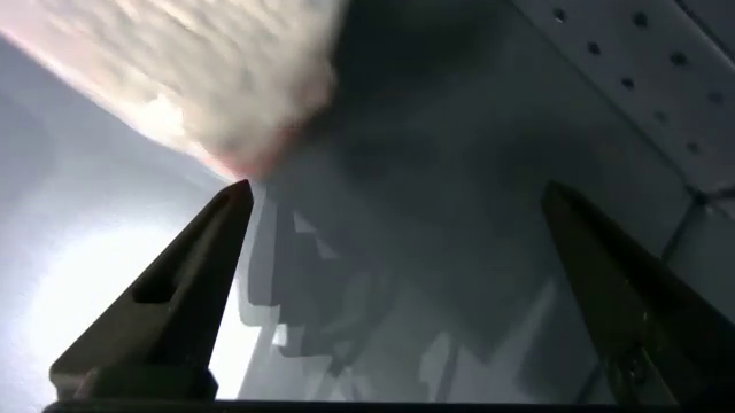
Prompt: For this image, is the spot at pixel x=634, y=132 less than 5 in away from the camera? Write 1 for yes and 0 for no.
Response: 0

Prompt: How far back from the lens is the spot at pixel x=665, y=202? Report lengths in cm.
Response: about 21.5 cm

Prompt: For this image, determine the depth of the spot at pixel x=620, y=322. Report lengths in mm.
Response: about 85 mm

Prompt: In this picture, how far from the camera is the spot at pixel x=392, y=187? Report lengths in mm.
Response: about 177 mm

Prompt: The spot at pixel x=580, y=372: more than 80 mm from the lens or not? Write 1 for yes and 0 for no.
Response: 1

